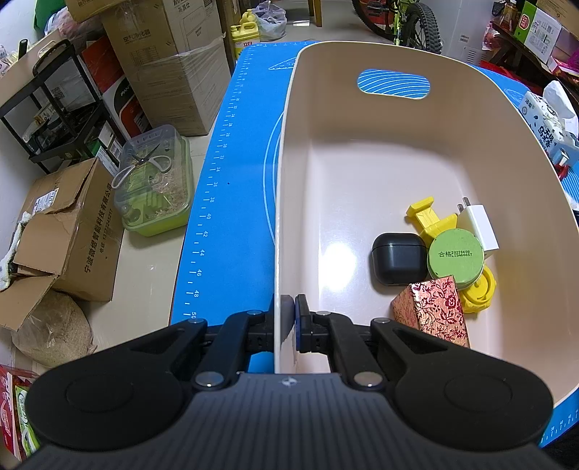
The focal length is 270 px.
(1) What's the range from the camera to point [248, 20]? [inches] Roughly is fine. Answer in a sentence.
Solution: Point [248, 20] sits about 45 inches away.
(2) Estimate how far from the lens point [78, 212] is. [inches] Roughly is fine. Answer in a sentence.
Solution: The camera is 22 inches from point [78, 212].
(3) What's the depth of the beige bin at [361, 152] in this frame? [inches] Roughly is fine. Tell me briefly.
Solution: Approximately 11 inches.
